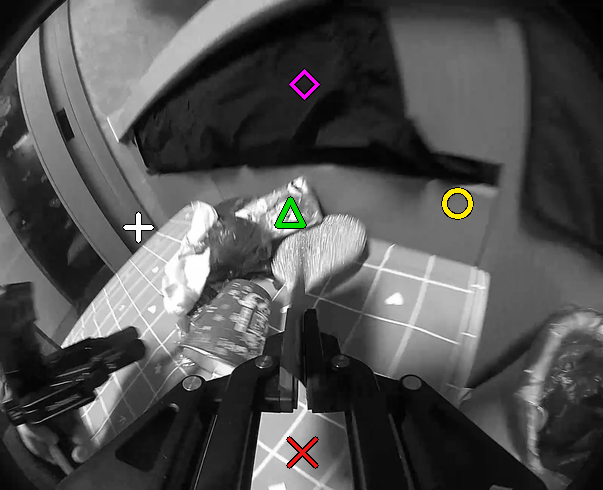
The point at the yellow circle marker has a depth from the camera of 175 mm.
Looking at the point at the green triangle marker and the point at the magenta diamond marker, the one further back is the point at the green triangle marker.
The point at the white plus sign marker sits 715 mm from the camera.
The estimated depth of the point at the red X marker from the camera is 128 mm.
